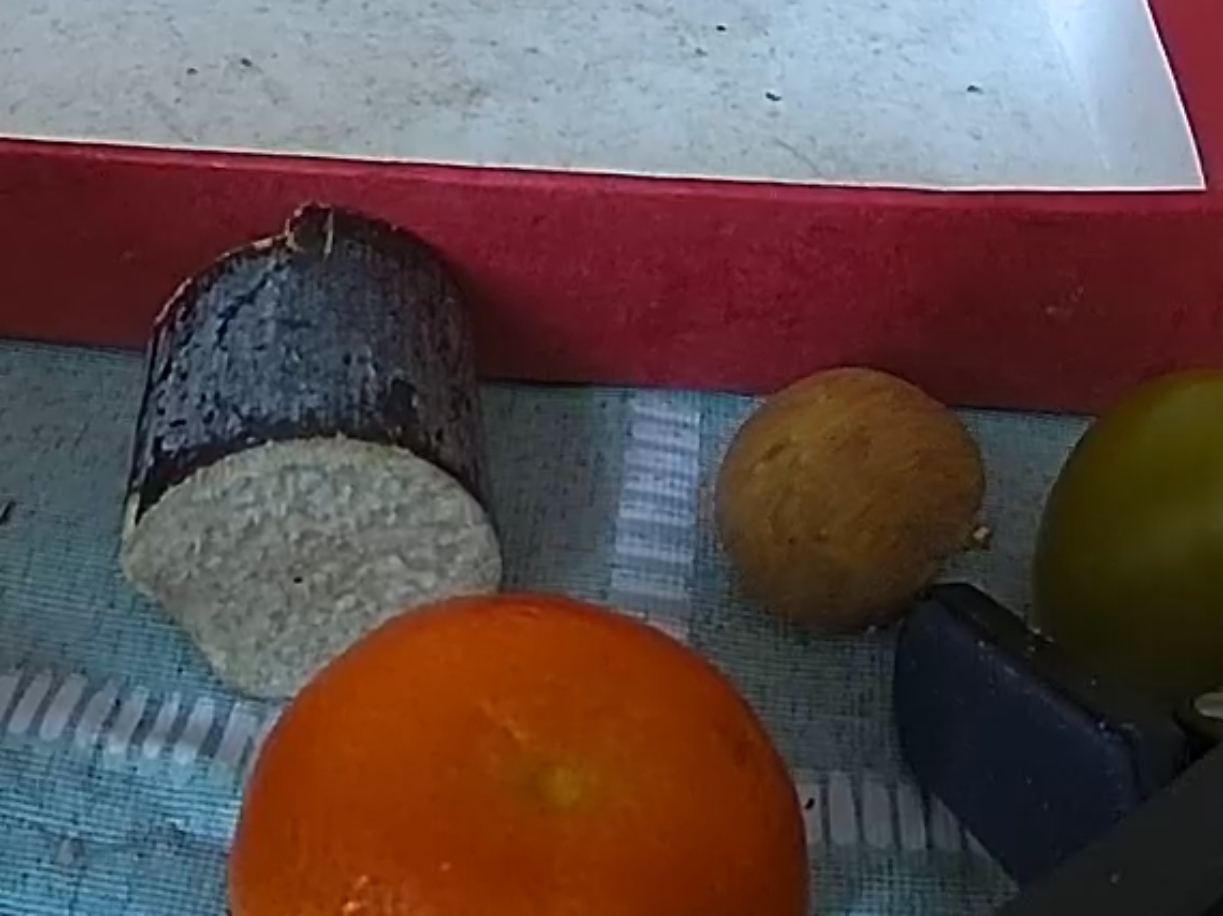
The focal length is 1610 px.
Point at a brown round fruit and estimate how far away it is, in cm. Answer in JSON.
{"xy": [846, 498], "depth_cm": 14.6}
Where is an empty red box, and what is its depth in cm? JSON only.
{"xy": [159, 230], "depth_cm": 17.1}
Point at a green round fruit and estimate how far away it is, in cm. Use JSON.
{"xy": [1194, 528], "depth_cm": 13.4}
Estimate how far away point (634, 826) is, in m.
0.106
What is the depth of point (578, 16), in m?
0.244
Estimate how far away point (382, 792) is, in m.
0.109
